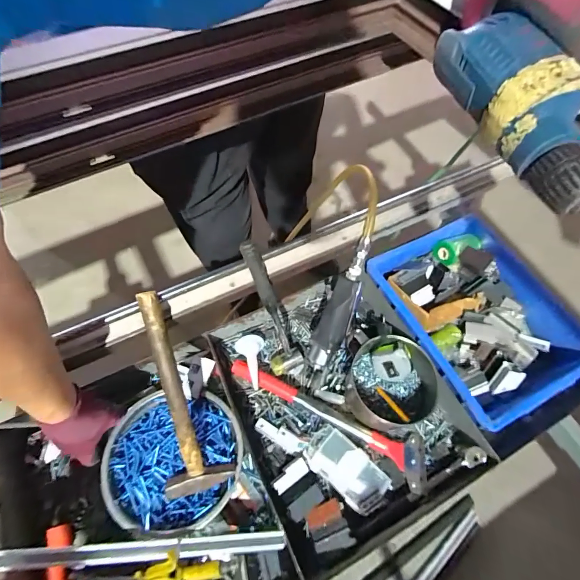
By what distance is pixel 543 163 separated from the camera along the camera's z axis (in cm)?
24.3

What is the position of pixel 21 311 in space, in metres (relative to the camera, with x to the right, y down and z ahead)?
(-0.245, 0.020, 0.314)

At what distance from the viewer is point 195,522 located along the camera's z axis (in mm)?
502

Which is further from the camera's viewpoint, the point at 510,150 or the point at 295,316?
the point at 295,316

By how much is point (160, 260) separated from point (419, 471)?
3.708ft

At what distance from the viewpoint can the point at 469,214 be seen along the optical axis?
73.6 cm

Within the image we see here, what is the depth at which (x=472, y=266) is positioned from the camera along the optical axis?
2.305 feet

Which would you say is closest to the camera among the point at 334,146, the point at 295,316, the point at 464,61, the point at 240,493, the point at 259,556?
the point at 464,61

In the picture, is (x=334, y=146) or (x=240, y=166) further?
(x=334, y=146)

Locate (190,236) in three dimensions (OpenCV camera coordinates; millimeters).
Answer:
(-232, -126, 799)

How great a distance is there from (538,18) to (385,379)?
1.658 ft

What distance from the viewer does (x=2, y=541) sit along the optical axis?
0.483 m

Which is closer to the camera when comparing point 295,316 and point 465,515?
point 295,316

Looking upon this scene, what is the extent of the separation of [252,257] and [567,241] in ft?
5.374

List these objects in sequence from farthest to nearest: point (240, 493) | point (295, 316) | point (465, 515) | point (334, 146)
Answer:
point (334, 146)
point (465, 515)
point (295, 316)
point (240, 493)

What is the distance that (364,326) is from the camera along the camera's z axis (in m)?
0.664

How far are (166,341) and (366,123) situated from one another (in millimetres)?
1621

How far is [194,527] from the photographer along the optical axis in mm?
498

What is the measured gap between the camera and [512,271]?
2.243 ft

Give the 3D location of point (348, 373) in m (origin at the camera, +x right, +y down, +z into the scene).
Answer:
(0.109, 0.157, 0.643)

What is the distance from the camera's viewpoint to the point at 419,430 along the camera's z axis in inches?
24.27

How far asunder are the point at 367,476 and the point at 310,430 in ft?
0.386

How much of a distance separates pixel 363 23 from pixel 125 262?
3.791 ft
